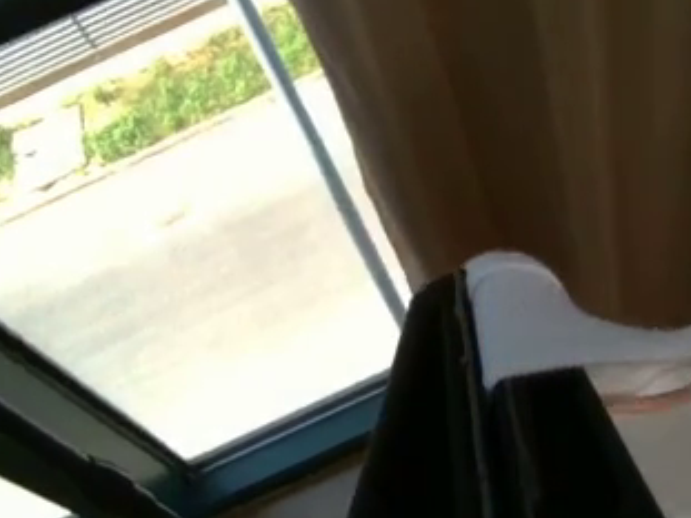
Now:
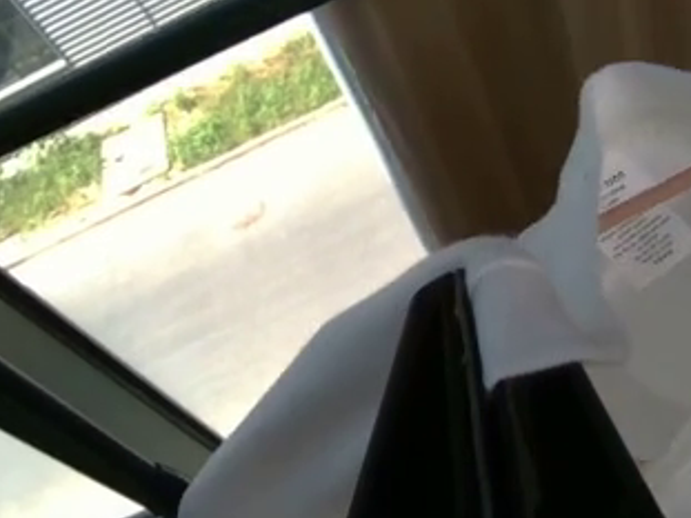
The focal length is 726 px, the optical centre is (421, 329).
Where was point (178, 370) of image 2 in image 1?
[100, 375]
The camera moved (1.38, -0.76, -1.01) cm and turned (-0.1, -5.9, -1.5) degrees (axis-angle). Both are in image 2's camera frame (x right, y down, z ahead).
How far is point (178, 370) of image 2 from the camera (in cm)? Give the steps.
Match in image 1: (100, 375)
Lens distortion: small
Corrected for the turn = (100, 375) rotated by (0.1, 5.9, 1.5) degrees = (185, 365)
Shift in x = 185 - 178 = 7 px, too small to triangulate
Estimated depth ~ 128.5 cm
